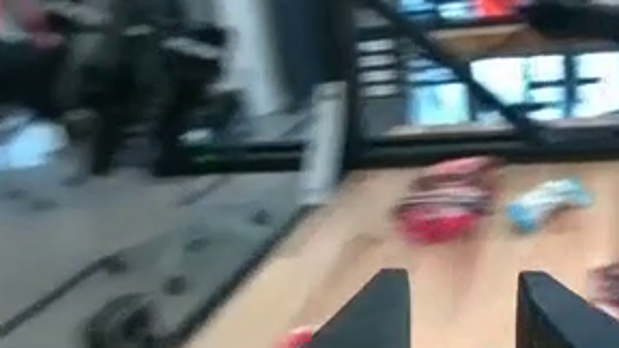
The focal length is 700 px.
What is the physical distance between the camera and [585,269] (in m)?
0.50

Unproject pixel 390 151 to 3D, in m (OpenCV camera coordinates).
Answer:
(0.100, -0.027, 0.842)

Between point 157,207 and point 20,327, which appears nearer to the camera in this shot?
point 20,327

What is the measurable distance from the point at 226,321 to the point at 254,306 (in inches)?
1.01

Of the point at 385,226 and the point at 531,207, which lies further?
the point at 385,226

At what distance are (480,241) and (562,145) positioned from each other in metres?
0.23

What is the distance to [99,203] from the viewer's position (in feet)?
12.62

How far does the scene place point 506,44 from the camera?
5.768 feet

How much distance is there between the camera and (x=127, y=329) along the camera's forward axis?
0.46 metres

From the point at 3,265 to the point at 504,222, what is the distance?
303.9cm

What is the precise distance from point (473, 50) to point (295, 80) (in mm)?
2867

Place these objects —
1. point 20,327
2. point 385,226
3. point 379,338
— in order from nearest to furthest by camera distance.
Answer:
point 379,338, point 385,226, point 20,327

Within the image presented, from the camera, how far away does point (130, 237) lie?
3253mm

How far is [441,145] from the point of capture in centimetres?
81.8

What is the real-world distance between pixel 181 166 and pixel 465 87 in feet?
1.26

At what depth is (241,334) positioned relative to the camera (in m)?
0.51

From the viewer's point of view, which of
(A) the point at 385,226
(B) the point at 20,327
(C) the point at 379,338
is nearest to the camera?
(C) the point at 379,338

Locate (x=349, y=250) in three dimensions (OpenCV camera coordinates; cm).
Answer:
(3.7, 6.7, 61.7)

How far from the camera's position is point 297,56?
14.988ft

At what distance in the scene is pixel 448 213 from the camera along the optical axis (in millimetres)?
609

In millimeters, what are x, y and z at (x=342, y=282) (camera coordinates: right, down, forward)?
(28, 87, 558)

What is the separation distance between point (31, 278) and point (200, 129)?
2.34m
